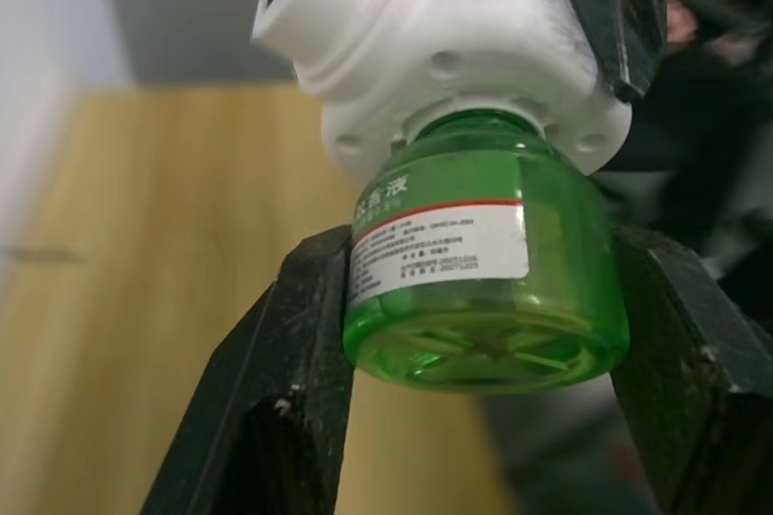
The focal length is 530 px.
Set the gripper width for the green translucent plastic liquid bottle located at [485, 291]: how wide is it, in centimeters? Around 3.6 cm, I'd say.
